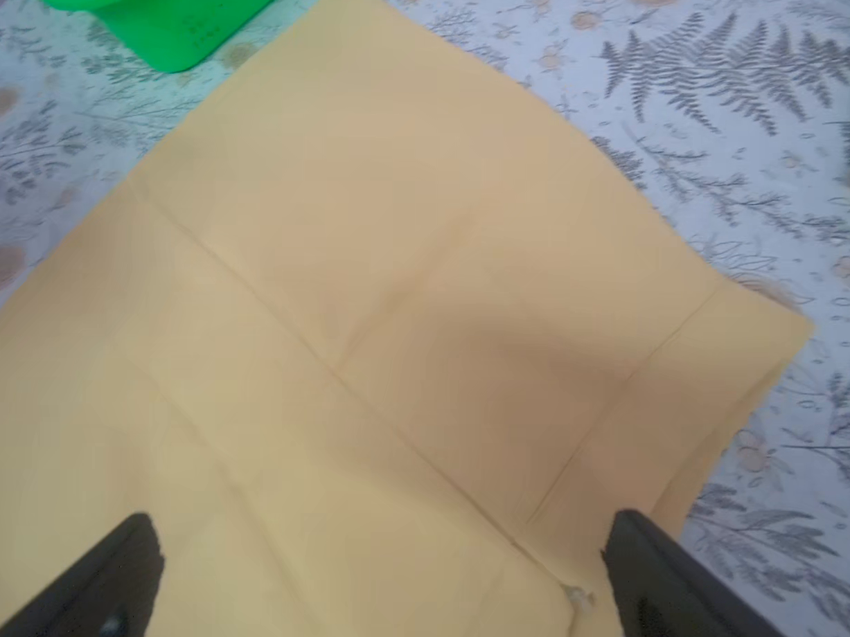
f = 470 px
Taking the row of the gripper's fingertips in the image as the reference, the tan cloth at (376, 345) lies above it.
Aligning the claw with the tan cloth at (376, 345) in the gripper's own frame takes 7 mm to the left and 69 mm down.
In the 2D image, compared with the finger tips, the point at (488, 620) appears lower.
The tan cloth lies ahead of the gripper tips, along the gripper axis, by 168 mm.
